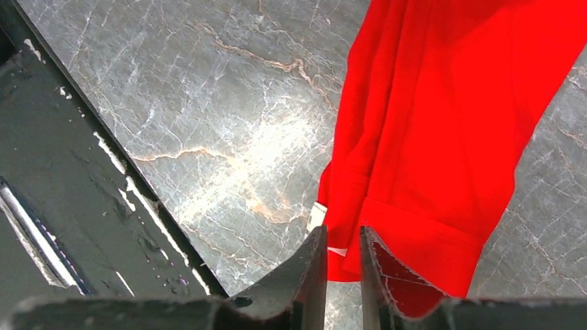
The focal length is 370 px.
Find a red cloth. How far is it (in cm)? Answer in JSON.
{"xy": [463, 54], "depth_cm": 18.9}
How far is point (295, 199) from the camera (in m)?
0.206
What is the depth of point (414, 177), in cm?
18.9
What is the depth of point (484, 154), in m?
0.188
